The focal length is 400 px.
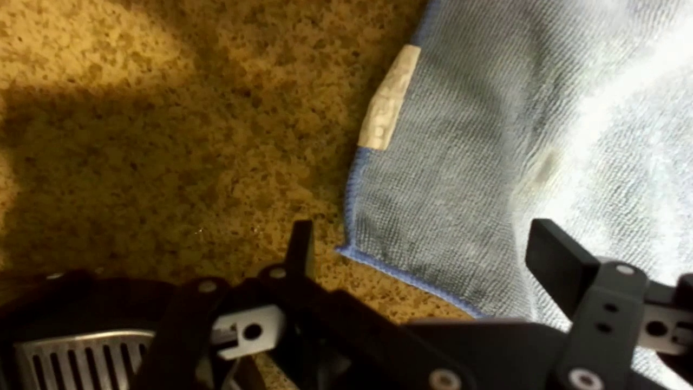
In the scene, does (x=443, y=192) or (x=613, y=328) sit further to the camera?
(x=443, y=192)

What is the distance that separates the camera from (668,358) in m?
0.115

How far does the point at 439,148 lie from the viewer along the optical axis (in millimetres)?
184

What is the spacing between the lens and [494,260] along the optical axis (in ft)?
0.618

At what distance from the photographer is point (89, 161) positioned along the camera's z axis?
0.613 ft

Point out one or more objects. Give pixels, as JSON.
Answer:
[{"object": "slotted metal grate", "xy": [86, 360]}]

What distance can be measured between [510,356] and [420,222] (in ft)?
0.345

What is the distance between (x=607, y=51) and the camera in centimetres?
17.6

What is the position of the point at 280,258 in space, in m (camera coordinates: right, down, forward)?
(-0.033, 0.030, 0.191)

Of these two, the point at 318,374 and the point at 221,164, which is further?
the point at 221,164

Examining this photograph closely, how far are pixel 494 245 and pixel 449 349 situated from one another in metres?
0.112

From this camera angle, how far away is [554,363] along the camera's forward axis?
0.266ft

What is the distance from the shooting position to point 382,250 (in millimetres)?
190

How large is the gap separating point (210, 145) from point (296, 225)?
68mm

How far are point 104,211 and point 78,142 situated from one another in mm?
34

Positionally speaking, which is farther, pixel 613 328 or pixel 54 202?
pixel 54 202

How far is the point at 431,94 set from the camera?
18.1cm

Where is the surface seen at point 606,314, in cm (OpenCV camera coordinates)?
(5.8, 2.7, 9.0)
